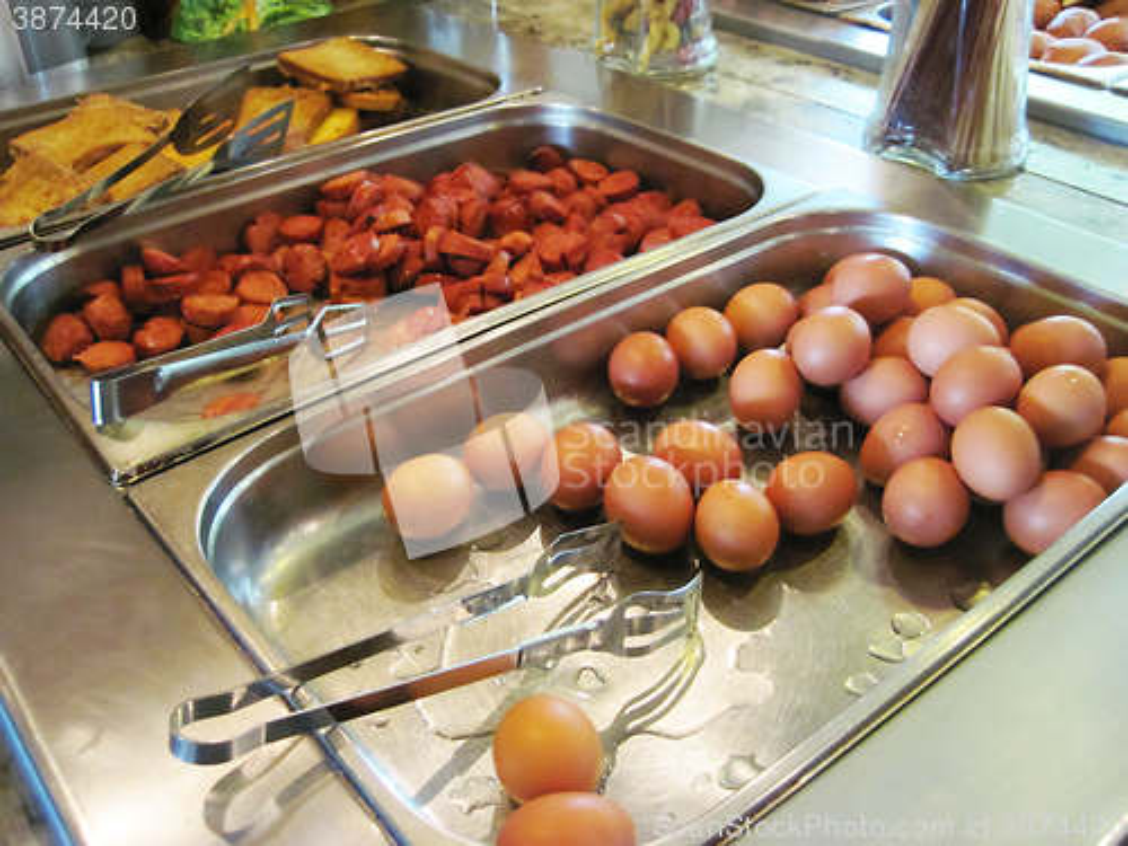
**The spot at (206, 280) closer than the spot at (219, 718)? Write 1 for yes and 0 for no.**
0

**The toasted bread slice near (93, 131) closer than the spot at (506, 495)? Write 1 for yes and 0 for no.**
0

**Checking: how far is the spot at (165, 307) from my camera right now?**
approx. 69.7 cm

